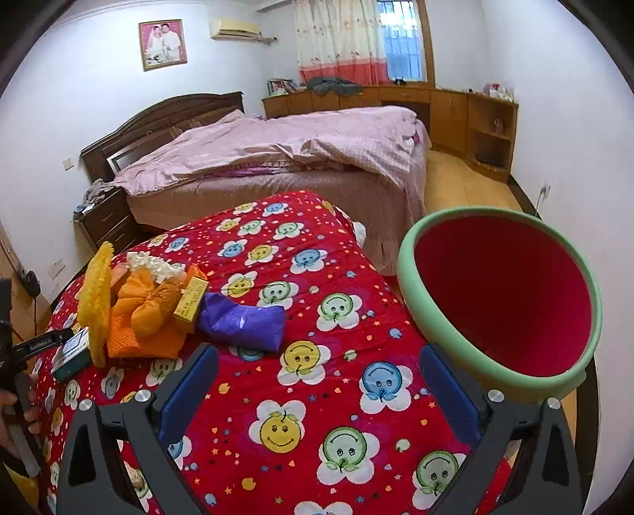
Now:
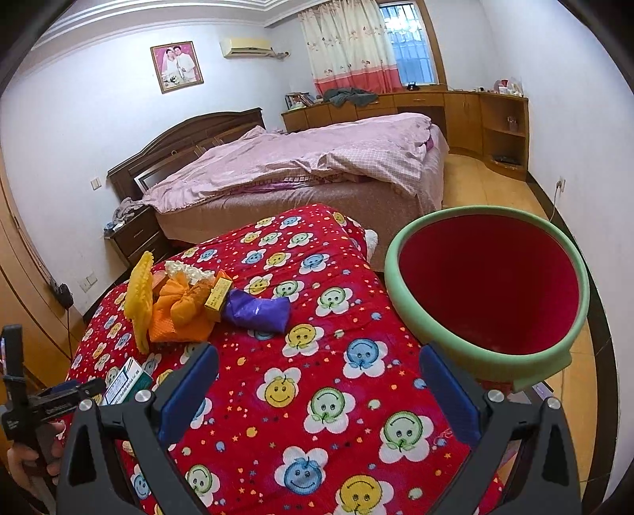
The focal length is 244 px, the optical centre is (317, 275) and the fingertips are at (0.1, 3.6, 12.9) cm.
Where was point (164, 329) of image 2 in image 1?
[124, 341]
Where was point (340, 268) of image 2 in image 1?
[342, 268]
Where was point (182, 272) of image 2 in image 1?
[145, 267]
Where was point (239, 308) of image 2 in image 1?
[217, 319]
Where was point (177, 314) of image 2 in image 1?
[139, 324]
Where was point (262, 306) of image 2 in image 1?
[249, 316]
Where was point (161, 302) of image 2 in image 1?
[120, 306]
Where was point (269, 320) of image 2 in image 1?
[258, 335]
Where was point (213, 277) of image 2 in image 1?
[183, 273]
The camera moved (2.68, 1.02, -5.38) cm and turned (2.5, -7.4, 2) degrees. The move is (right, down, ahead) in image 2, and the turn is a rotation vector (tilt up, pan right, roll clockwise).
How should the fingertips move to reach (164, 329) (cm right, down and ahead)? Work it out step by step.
Same point in image 1: (124, 341)
Lens distortion: too large to triangulate
Depth ≈ 22.7 cm
Right of the camera ≈ -17.0 cm
Down from the camera ≈ 6.0 cm
Offset = (right, down, depth) - fingertips = (-17.0, 6.0, 22.7) - (0.1, 3.6, 12.9) = (-17.1, 2.4, 9.8) cm
Would the fingertips close on that exact spot? no
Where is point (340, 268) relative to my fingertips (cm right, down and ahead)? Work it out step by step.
Same point in image 1: (342, 268)
Lens distortion: small
Without the rotation = (342, 268) rotated by (-2.5, 7.4, -2) degrees = (374, 277)
Parallax in x = 374 - 340 = 34 px
Pixels from centre = 374 - 317 = 57 px
Depth = (focal length * move right - pixels from centre * move ahead) / parallax = (244 * 2.68 - 57 * (-5.38)) / 34 = (653.92 - (-306.66)) / 34 = 960.58 / 34 = 28.3 cm
Right of the camera = (x - centre x) * depth / focal length = (340 - 317) * 28.3 / 244 = 2.7 cm
Down from the camera = (y - centre y) * depth / focal length = (268 - 275) * 28.3 / 244 = -0.8 cm
Offset = (right, down, depth) - fingertips = (2.7, -0.8, 28.3) - (0.1, 3.6, 12.9) = (2.6, -4.4, 15.4) cm
Would the fingertips close on that exact spot? no
